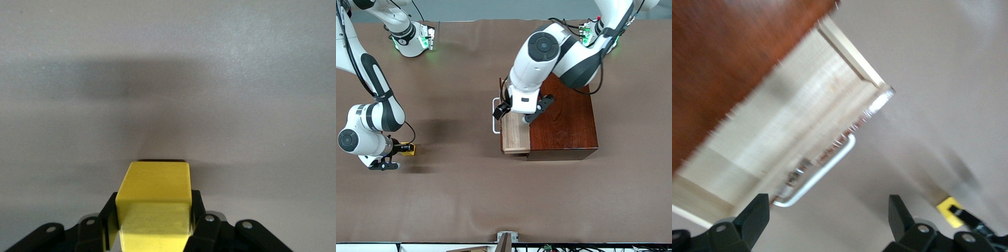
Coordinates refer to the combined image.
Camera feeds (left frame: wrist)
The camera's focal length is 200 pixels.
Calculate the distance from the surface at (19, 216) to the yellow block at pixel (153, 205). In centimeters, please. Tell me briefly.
Roughly 17.3cm.

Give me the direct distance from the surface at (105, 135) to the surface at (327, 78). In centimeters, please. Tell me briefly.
Roughly 18.5cm.

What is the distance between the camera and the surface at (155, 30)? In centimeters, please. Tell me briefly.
Its depth is about 15.4cm.

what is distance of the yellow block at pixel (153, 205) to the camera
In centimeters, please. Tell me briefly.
Maybe 13.3cm.

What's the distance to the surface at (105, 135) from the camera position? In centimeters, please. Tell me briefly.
Depth: 18.0cm.

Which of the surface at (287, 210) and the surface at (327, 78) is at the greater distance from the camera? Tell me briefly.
It would be the surface at (287, 210).

